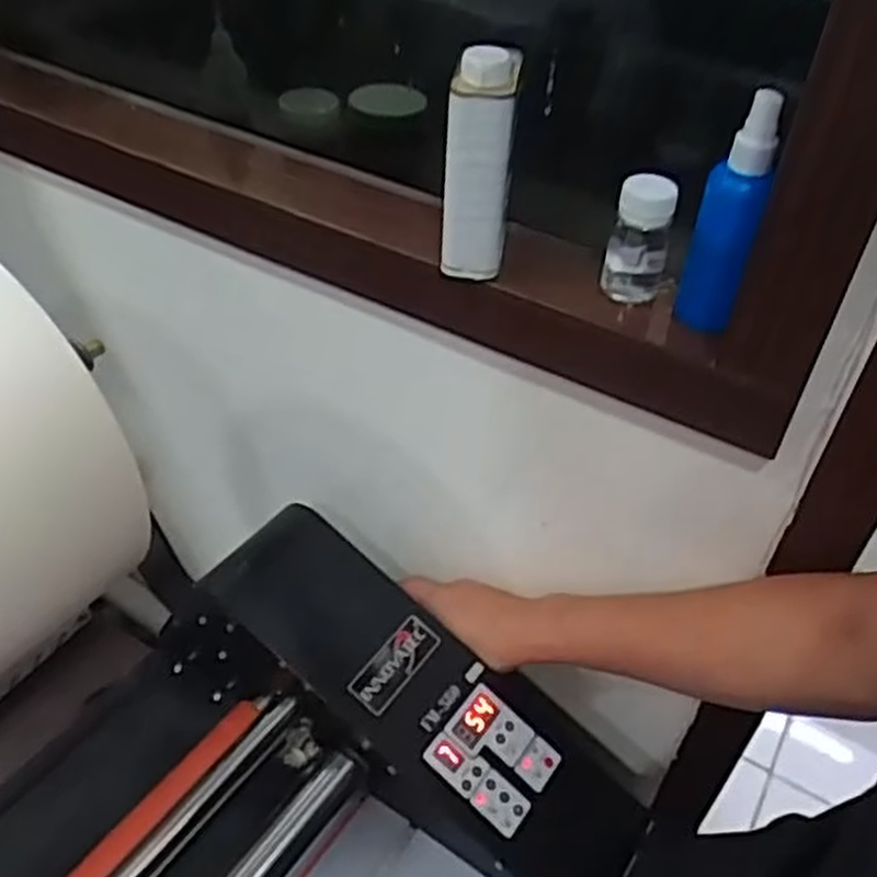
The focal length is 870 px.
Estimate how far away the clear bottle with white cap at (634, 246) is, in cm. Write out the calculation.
Edge pixels: (654, 173), (625, 304)
Physical size ≈ 8.0 cm
Size in the image = √((654 - 625)² + (304 - 173)²) = 134 px
Depth = focal length × physical size / size in the image = 870 × 8.0 / 134 = 51.9 cm
